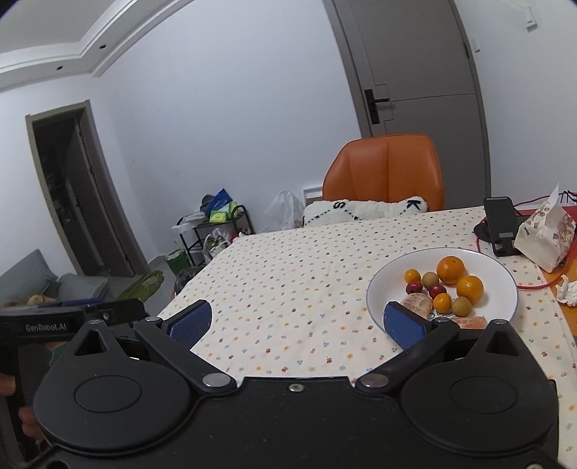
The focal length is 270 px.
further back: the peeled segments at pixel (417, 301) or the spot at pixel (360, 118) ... The spot at pixel (360, 118).
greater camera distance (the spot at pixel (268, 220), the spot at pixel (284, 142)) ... The spot at pixel (268, 220).
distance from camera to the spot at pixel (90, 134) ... 2.03 meters.
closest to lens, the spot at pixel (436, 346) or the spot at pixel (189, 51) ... The spot at pixel (436, 346).
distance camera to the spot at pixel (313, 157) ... 1.84 meters.
